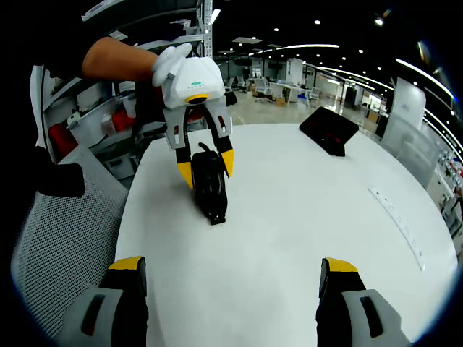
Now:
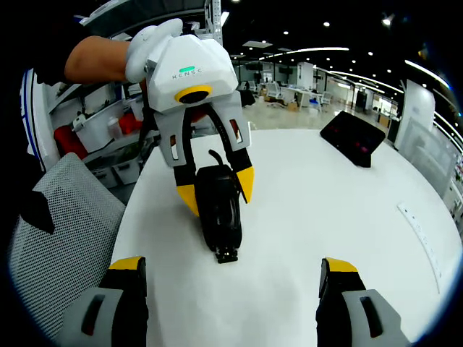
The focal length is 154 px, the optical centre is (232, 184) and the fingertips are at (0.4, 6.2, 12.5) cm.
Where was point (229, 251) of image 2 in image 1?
[218, 214]
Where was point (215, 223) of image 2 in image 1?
[208, 190]
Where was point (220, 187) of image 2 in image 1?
[210, 164]
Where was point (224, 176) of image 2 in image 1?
[212, 158]
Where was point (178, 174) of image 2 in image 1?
[179, 154]
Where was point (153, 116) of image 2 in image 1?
[159, 112]
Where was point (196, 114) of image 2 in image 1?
[194, 112]
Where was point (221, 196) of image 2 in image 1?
[211, 170]
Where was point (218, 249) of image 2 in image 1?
[210, 213]
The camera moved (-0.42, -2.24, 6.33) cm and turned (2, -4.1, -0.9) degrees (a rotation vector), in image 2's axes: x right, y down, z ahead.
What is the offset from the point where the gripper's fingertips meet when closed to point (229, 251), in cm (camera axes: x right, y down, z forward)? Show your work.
In image 1: (218, 214)
Lens distortion: too large to triangulate
Depth by eye ≈ 16.4 cm
Right of the camera ≈ -0.4 cm
Down from the camera ≈ 7.6 cm
From the fingertips = (right, down, depth) - fingertips = (-0.4, 7.6, 16.4) - (0.4, 6.2, 12.5) = (-0.8, 1.4, 3.9) cm
Is that point where the fingertips would close? no
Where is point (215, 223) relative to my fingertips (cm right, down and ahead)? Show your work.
In image 1: (208, 190)
Lens distortion: small
With the camera's turn undone = (208, 190) rotated by (-2, 4.1, 0.9) degrees = (219, 195)
Disparity in y = 195 - 223 = -28 px
Pixels from centre = 195 - 184 = 11 px
Depth = (focal length × move down - pixels from centre × move ahead) / disparity = (154 × (-2.24) - 11 × 6.33) / (-28) = (-344.96 - 69.63) / (-28) = -414.59 / (-28) = 14.8 cm
Right of the camera ≈ -1.7 cm
Down from the camera ≈ 3.9 cm
From the fingertips = (right, down, depth) - fingertips = (-1.7, 3.9, 14.8) - (0.4, 6.2, 12.5) = (-2.1, -2.3, 2.3) cm
Is that point where the fingertips would close? no
